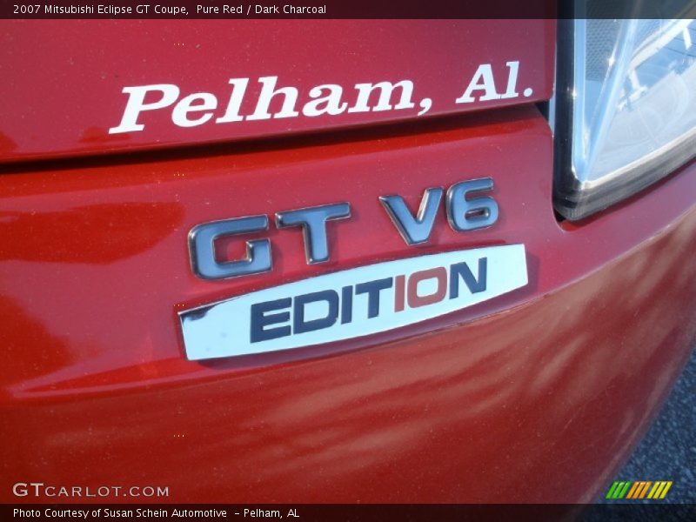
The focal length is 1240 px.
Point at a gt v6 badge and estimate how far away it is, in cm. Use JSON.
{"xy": [324, 214], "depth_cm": 45.3}
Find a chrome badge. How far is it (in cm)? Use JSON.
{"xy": [348, 287], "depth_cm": 45.3}
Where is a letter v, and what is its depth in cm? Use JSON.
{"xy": [407, 219], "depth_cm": 46.5}
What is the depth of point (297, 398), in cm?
45.7
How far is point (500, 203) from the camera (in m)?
0.489
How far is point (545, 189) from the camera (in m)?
0.506
